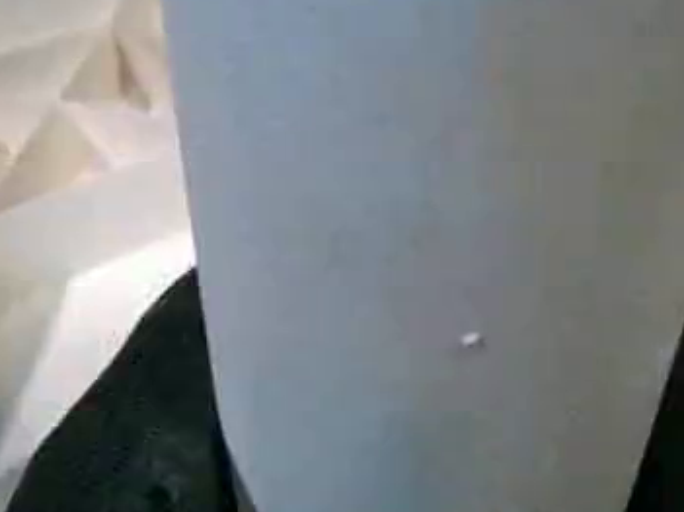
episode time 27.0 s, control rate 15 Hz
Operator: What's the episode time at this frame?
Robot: The episode time is 27.0 s.
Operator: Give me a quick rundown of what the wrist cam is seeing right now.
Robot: A smooth, pale grey surface fills most of the view, with a tiny white speck on it. Dark material shows at the lower left and along the lower right edge, and a white faceted surface is at the upper left. The image is blurry, so I can't tell what the grey object is.
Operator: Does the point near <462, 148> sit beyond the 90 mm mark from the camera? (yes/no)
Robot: No.
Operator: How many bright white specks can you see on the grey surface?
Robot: There is one bright white speck on it.
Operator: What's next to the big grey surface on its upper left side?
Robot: A white surface with angular, faceted shapes is next to it.
